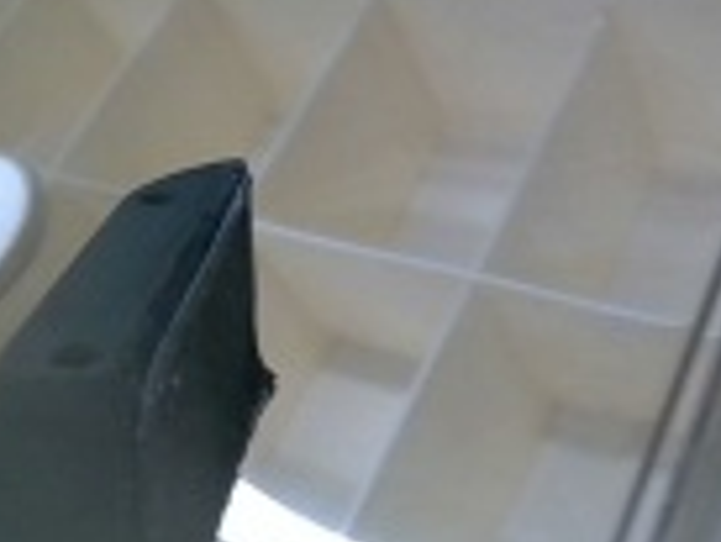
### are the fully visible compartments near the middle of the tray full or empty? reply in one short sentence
they look empty.

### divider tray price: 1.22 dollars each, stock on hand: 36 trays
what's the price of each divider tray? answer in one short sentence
each divider tray costs 1.22 dollars.

### I need to know: is the spot at <402, 71> over 58 cm from the camera? Reply YES or NO.
NO

### distance camera the spot at pixel <323, 344>
Give it in cm. Roughly is fine. Leave out the unit.
26

### Estimate how far the spot at <402, 71> lies from the spot at pixel <323, 344> in the physical scene. Give it in cm. Roughly is fine. Leave out the unit.
6

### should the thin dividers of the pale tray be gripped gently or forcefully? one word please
gently

### Find the depth of the spot at pixel <539, 186>. Give it in cm. Roughly is fine. Leave out the unit.
21

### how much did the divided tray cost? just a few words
can't tell from the photo

